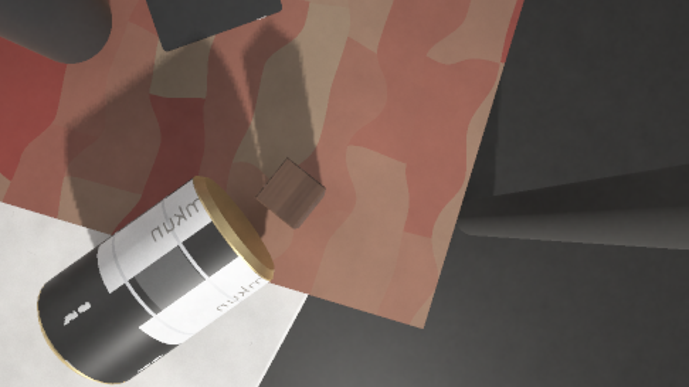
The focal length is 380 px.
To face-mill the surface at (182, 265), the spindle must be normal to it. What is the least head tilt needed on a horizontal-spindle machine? 83 deg
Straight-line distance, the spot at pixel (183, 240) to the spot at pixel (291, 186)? 0.06 m
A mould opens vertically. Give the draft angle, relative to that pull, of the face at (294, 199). 90 deg
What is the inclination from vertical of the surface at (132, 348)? 51 deg
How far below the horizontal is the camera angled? 84 deg
